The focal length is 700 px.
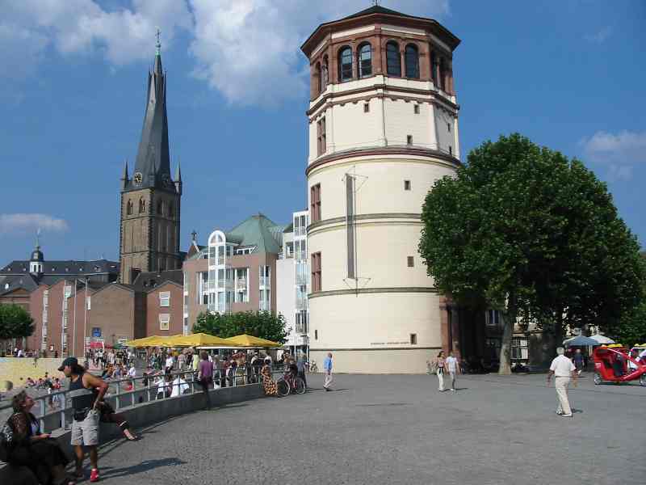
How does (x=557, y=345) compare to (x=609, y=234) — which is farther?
(x=557, y=345)

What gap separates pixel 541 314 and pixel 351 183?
14.1 m

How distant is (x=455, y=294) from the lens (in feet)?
131

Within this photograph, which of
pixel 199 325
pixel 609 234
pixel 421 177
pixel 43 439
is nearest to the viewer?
pixel 43 439

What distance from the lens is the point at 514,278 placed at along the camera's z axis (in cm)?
3722

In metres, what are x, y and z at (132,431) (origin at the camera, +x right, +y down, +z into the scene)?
(-4.45, 4.41, 16.42)

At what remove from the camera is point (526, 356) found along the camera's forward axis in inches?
2611

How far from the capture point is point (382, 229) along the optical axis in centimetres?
4409

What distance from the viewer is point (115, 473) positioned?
11.5 meters

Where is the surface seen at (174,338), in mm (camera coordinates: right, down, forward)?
(-7121, 4574, 33562)

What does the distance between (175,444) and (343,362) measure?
29994mm

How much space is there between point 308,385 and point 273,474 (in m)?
23.5

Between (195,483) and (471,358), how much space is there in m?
37.4

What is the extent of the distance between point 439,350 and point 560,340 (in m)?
8.09

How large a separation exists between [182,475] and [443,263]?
2958 centimetres

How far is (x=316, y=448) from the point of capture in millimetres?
13734

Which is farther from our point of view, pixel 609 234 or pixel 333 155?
pixel 333 155

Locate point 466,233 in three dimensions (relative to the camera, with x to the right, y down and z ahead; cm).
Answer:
(790, -51, 3872)

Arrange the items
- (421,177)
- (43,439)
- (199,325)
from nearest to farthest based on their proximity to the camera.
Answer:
1. (43,439)
2. (421,177)
3. (199,325)

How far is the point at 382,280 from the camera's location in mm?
43781

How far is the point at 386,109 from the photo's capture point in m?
45.7

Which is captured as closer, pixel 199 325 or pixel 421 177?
pixel 421 177

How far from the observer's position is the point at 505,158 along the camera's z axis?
4078 cm
